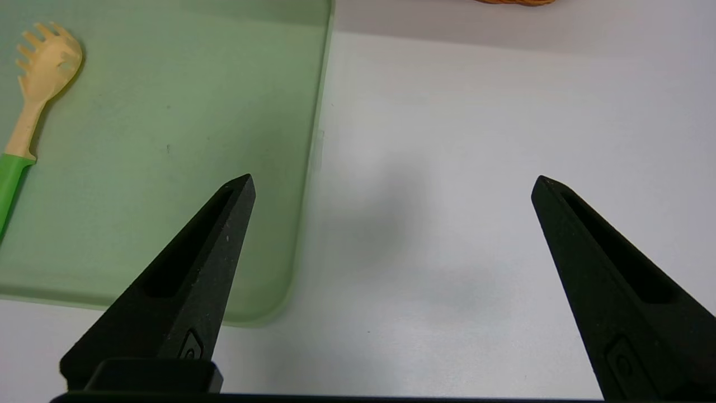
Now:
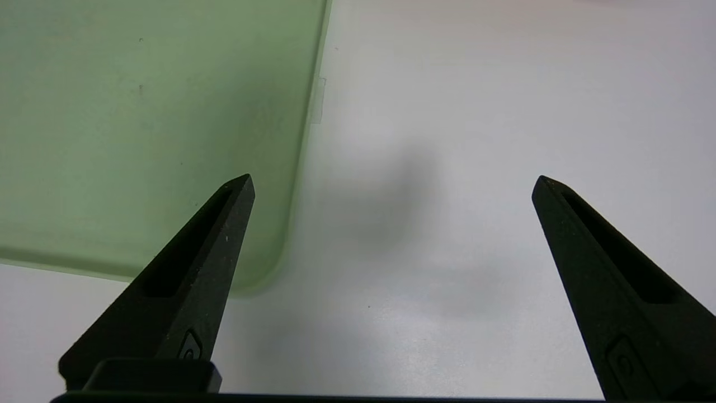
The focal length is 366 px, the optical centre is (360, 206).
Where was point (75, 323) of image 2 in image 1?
hidden
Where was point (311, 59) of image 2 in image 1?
[311, 114]
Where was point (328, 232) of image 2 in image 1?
[330, 265]
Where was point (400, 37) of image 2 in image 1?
[388, 91]
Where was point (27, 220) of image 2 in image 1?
[73, 263]
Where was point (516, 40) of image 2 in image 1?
[490, 87]
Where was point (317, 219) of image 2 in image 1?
[320, 253]
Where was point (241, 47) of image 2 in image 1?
[252, 108]
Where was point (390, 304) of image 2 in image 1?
[388, 328]
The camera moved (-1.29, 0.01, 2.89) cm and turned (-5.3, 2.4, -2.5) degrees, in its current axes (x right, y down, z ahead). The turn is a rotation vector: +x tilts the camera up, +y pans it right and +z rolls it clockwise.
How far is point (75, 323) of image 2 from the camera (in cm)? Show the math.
Match in image 1: hidden, so can't triangulate
Depth by eye ≈ 20.5 cm
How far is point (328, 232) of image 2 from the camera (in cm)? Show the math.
Match in image 1: (330, 265)
Lens distortion: small
With the camera's turn undone = (330, 265) rotated by (5.3, -2.4, 2.5) degrees = (313, 229)
Shift in x = 313 - 328 = -15 px
Pixels from centre = 313 - 360 = -47 px
Depth = (focal length × move right - pixels from centre × move ahead) / shift = (366 × (-1.29) - (-47) × 2.89) / (-15) = (-472.14 - (-135.83)) / (-15) = -336.31 / (-15) = 22.4 cm
